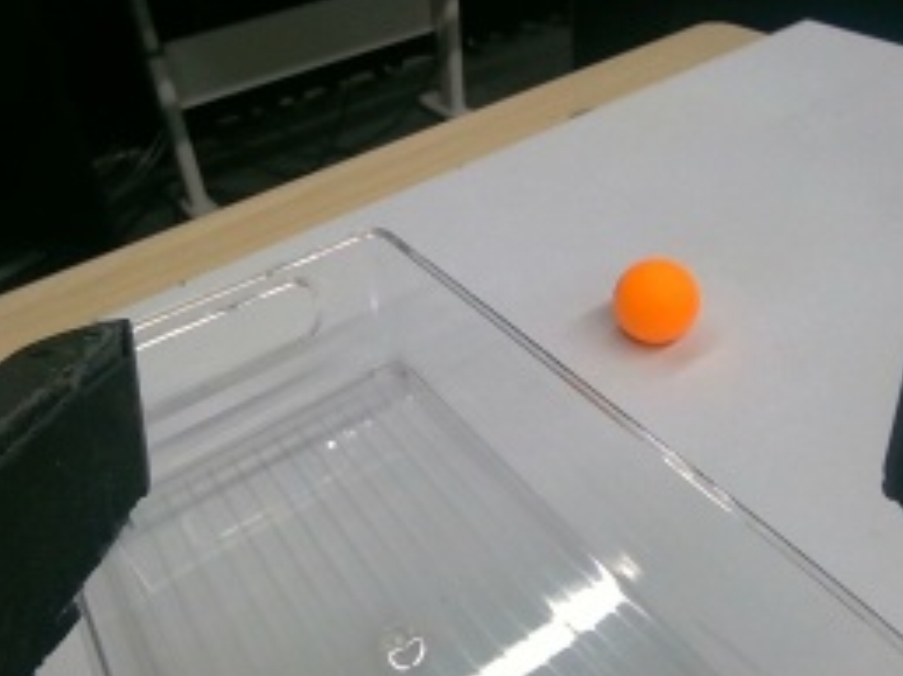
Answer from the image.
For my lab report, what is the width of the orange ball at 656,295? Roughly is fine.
Roughly 4 cm.
